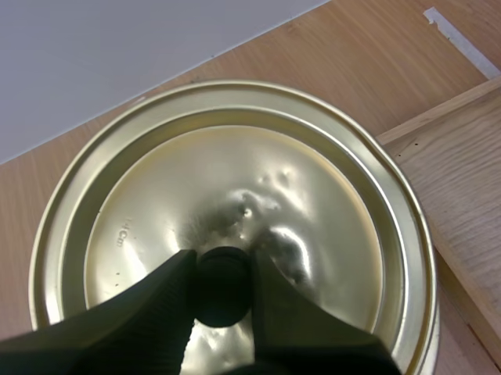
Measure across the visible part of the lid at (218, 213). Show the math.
Physical size ≈ 16.7 cm
Opposite edges: (54, 193), (429, 239)
Size in the image = sqrt((429 - 54)^2 + (239 - 193)^2) = 378 px
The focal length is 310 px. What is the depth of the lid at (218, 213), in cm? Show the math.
Distance = focal length * physical size / size in the image = 310 * 16.7 / 378 = 13.7 cm
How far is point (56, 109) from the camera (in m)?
0.27
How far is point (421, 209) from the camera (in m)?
0.13
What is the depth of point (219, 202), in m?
0.14
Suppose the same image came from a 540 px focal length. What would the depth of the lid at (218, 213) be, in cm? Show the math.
Distance = focal length * physical size / size in the image = 540 * 16.7 / 378 = 23.9 cm
